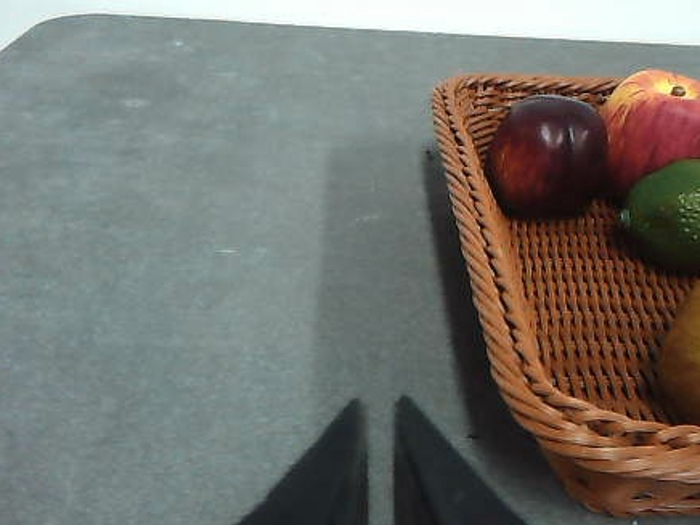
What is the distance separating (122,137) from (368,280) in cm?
22.0

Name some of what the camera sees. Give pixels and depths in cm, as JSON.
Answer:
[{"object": "basket", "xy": [530, 339], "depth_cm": 23.4}]

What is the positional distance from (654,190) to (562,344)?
0.311 feet

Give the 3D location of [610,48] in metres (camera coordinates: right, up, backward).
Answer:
(0.253, 0.207, -0.694)

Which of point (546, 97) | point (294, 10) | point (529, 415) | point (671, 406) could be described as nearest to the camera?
point (529, 415)

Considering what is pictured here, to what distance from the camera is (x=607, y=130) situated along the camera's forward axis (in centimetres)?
38.2

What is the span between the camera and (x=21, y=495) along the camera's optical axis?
250 mm

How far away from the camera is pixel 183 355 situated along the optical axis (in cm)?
30.9

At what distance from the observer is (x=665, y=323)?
0.32 meters

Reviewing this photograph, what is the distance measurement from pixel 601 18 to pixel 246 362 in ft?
1.86

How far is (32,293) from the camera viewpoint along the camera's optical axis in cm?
34.2

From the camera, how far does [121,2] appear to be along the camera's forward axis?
27.14 inches

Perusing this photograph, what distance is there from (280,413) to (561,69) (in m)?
0.47

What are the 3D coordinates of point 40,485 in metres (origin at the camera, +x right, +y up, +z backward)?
(-0.104, -0.075, -0.253)

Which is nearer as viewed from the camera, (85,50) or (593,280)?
(593,280)

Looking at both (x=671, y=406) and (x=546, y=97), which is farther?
(x=546, y=97)

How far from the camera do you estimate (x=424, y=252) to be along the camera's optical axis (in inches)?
14.96

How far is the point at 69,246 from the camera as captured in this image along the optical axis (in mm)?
375
